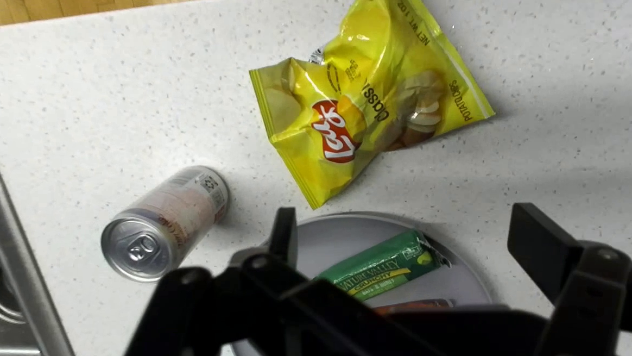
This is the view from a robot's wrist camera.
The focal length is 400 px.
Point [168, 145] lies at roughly 365 mm from the camera.
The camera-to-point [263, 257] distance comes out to 115 mm.
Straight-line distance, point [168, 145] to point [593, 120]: 355 mm.
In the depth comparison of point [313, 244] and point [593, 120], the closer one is point [593, 120].
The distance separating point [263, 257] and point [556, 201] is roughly 303 mm.
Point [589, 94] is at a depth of 294 mm.
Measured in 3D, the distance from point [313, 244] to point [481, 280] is 159 mm.
